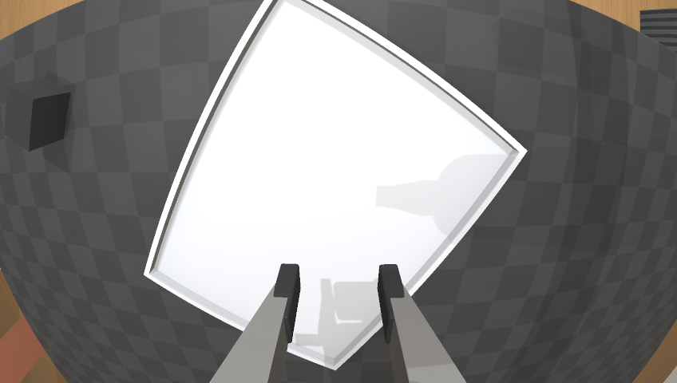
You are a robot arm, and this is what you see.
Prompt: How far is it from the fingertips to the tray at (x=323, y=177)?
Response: approx 3.5 inches

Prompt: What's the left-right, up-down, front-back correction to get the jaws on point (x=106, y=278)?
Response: Shift 8.8 inches left, 3.5 inches down and 3.6 inches forward.

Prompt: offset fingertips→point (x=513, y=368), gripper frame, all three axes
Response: To get to point (x=513, y=368): 7.8 inches right, 8.4 inches down and 3.5 inches forward.

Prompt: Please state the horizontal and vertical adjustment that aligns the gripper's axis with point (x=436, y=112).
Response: It needs 2.3 inches right and 2.1 inches up.

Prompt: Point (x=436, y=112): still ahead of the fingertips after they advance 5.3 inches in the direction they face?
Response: No.

